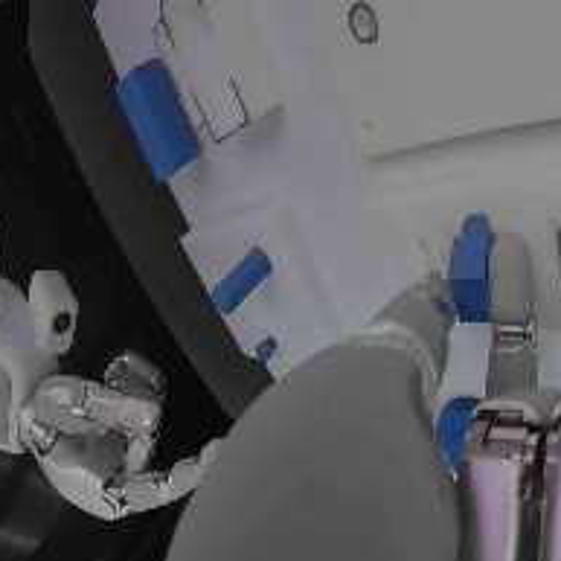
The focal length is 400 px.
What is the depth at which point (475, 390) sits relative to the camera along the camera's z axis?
0.607 feet

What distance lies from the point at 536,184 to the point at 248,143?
0.159 metres

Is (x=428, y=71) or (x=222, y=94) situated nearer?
(x=428, y=71)

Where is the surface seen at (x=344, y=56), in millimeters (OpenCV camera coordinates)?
(20, -68, 143)

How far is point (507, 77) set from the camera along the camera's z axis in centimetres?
9.9

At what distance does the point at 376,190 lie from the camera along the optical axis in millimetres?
172

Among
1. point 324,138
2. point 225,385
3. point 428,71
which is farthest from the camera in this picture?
point 225,385

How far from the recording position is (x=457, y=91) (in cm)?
11.4

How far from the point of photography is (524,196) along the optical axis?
112 mm

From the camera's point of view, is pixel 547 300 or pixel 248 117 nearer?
pixel 547 300

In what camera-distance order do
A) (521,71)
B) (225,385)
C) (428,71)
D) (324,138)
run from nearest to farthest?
1. (521,71)
2. (428,71)
3. (324,138)
4. (225,385)

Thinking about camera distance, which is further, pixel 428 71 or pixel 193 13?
pixel 193 13

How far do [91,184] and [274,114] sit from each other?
0.417 meters

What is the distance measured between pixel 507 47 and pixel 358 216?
0.101 m

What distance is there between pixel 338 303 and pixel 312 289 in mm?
17

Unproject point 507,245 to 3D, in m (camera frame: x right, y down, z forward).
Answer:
(0.074, -0.011, 0.117)

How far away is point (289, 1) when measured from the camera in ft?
0.522

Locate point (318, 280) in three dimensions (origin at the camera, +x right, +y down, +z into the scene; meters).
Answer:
(0.022, 0.000, 0.235)

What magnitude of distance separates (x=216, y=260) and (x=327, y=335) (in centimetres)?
10.3

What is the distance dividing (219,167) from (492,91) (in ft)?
0.612

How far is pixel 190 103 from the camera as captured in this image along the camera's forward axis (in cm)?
22.6

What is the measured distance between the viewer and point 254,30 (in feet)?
0.588

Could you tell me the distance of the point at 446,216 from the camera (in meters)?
0.141
